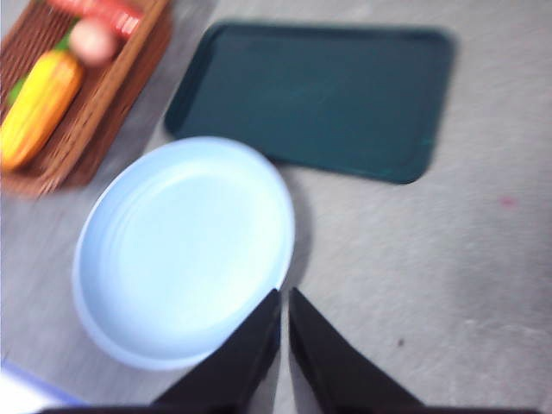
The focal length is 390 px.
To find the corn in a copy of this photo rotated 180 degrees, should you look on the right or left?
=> Right
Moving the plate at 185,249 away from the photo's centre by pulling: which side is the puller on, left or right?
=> Left
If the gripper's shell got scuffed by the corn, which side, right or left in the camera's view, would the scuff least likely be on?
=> Right
